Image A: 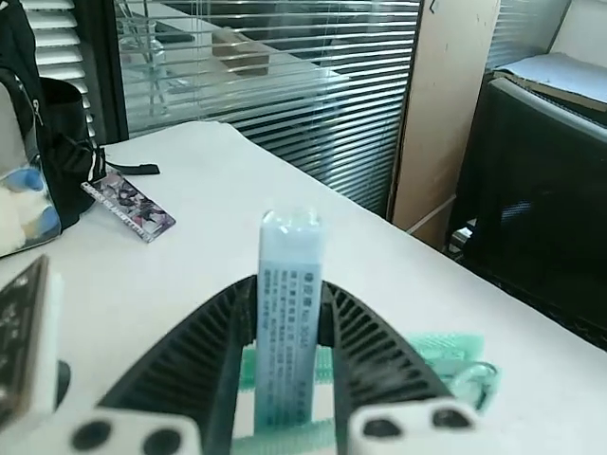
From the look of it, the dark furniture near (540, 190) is 20.8 inches from the camera.
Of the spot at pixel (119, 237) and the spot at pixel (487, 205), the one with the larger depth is the spot at pixel (487, 205).
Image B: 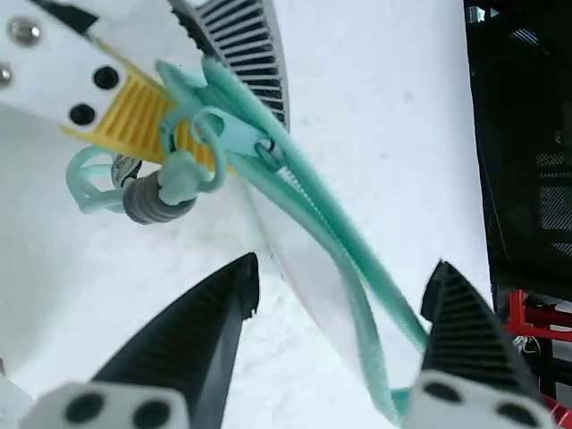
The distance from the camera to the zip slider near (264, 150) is 4.5 inches.
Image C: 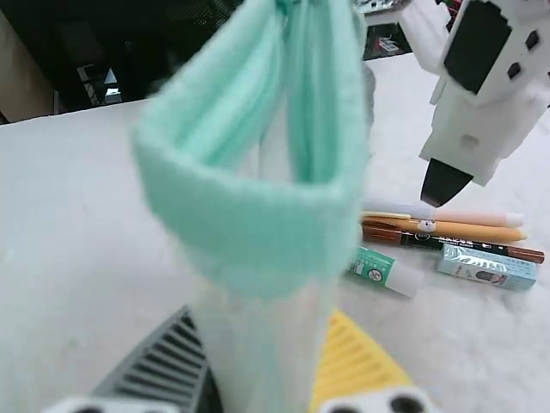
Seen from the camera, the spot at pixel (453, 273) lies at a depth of 10.6 inches.
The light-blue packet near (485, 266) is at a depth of 10.2 inches.
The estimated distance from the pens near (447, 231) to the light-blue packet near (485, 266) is 1.6 inches.
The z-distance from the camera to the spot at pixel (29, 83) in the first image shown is 15.8 inches.
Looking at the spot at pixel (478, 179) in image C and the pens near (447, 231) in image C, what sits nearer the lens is the spot at pixel (478, 179) in image C.
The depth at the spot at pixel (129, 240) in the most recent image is 12.1 inches.
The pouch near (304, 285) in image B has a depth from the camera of 12.8 inches.
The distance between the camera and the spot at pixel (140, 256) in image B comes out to 10.2 inches.
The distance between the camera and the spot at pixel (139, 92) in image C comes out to 24.9 inches.
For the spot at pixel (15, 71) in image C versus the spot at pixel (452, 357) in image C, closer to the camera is the spot at pixel (452, 357) in image C.
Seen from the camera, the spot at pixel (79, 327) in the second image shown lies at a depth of 9.4 inches.
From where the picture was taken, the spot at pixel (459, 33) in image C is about 7.2 inches away.
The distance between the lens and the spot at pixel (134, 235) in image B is 10.1 inches.
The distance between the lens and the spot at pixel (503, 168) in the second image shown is 24.7 inches.
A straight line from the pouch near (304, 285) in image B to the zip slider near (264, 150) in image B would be 8.8 inches long.
